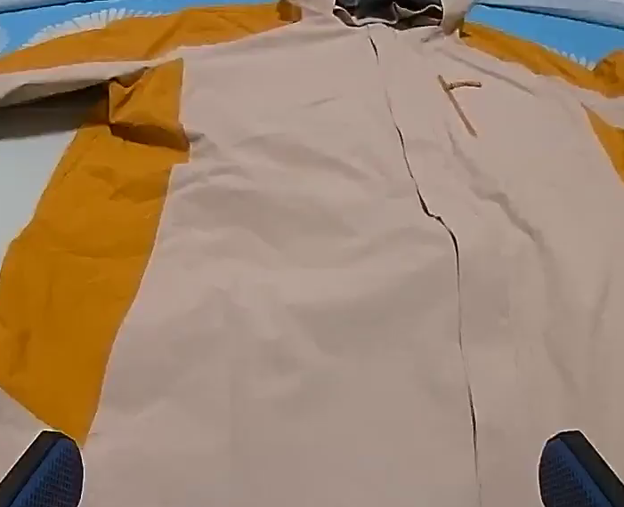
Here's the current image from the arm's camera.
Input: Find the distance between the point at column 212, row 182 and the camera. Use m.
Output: 0.407 m
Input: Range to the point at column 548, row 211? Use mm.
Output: 429 mm
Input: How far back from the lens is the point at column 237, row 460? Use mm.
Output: 266 mm
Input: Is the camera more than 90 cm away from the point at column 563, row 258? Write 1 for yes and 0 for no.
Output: 0
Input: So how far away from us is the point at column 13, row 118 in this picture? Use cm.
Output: 49.8 cm
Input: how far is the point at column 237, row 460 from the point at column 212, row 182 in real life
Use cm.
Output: 21.6 cm
